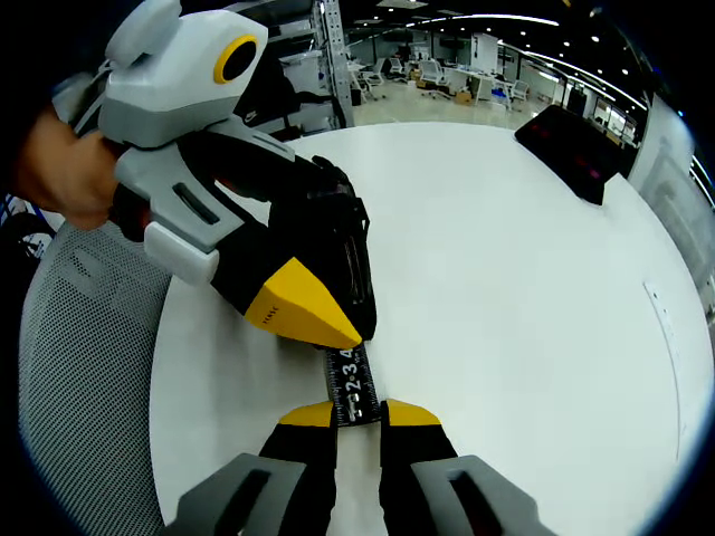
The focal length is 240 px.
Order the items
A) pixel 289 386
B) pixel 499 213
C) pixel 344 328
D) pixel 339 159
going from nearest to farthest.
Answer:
1. pixel 344 328
2. pixel 289 386
3. pixel 499 213
4. pixel 339 159

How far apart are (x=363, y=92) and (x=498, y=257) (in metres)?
4.302

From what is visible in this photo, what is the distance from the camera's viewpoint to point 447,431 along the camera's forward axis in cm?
11.1

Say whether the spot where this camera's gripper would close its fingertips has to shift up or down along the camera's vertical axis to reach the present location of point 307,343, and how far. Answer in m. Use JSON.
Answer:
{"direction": "up", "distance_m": 0.022}

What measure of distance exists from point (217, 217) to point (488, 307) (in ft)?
0.571

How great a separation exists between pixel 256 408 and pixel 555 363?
0.684ft

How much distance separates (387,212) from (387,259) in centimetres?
5.9

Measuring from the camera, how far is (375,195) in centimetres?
23.8

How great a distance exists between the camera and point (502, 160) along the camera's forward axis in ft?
0.917

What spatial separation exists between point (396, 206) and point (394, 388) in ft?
0.551

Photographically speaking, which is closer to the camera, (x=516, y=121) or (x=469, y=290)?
(x=469, y=290)

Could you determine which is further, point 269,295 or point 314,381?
point 314,381

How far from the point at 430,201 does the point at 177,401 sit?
0.298m

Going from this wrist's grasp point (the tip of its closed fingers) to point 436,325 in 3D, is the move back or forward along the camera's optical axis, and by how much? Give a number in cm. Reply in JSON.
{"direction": "forward", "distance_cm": 2.5}

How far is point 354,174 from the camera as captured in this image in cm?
27.2

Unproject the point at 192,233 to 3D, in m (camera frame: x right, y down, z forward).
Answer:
(-0.066, -0.020, 0.075)

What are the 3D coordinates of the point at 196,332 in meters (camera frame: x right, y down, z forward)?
(-0.142, 0.041, 0.166)

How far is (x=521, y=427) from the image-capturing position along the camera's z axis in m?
0.102

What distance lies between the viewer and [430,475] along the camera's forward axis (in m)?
0.045

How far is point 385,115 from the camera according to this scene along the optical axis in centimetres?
234.6

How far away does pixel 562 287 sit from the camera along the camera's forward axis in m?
0.148

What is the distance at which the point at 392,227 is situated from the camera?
20.6cm

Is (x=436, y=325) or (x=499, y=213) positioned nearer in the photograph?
(x=436, y=325)

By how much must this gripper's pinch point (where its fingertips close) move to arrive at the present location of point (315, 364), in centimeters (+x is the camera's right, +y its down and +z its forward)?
(-3.3, -1.0, 1.9)

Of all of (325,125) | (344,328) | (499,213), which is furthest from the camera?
(325,125)

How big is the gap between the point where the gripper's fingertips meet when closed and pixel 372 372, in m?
0.016

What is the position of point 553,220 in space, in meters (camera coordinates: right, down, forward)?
(0.221, -0.074, 0.196)
